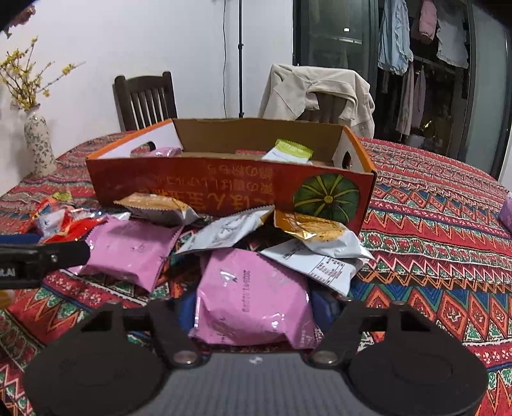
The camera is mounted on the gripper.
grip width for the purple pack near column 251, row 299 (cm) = 6.0
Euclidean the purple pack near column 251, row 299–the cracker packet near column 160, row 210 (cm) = 11.3
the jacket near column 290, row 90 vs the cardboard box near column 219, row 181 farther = jacket
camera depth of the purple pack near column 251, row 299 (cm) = 11.9
